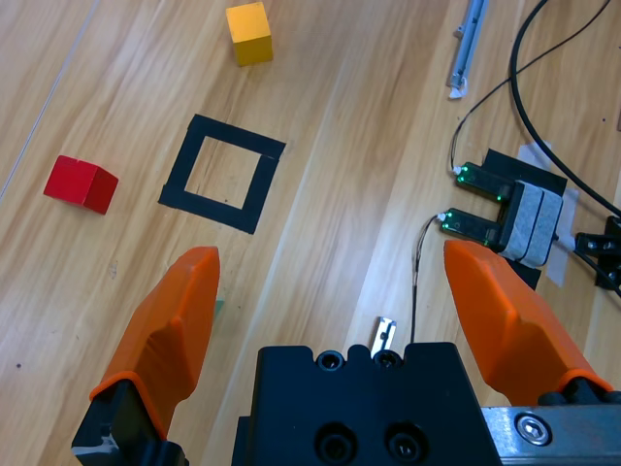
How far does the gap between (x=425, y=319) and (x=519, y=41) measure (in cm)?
32.2

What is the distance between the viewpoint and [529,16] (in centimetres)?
41.7

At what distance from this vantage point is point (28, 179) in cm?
38.7

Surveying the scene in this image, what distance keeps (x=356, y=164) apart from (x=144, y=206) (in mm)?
220

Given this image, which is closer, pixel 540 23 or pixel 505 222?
pixel 505 222

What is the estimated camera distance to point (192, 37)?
41.7 cm

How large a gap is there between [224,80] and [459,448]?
42.0 cm

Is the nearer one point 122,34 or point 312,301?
point 312,301

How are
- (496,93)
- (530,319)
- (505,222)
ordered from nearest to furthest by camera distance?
(530,319)
(505,222)
(496,93)

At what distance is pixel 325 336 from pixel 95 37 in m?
0.405

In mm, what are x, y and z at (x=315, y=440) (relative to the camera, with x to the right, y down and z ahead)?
(1, 34, 63)

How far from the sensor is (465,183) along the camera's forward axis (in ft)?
1.255

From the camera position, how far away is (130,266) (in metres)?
0.374

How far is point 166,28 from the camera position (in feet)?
1.373

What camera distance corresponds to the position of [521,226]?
0.366m

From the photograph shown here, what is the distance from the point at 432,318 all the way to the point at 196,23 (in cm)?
40.3

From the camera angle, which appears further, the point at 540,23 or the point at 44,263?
the point at 540,23

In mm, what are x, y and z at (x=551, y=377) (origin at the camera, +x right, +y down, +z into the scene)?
(54, 32, 84)

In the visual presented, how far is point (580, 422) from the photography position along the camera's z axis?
0.066 metres

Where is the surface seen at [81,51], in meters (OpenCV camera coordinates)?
(-0.248, -0.201, 0.412)

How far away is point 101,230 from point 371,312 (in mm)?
279

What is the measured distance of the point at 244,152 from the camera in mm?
395

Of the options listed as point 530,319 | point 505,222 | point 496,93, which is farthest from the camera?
point 496,93
